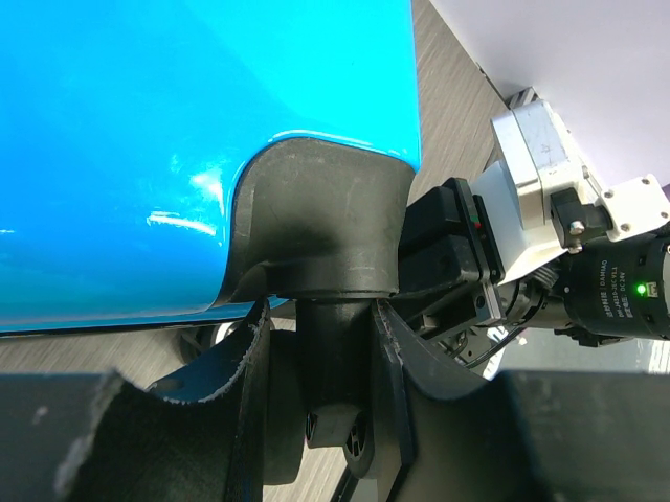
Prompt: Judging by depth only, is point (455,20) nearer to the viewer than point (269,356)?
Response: No.

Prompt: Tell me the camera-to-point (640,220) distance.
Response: 15.2 centimeters.

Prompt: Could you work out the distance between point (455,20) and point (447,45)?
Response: 6.1 centimeters.

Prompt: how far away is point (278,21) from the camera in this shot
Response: 11.2 centimeters.

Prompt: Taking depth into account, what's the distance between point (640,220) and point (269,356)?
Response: 14.6 centimeters.

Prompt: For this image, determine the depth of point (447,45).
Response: 52.2 centimeters.

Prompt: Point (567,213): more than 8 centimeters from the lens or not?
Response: Yes.

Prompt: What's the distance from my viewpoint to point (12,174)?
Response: 8.1 centimeters.

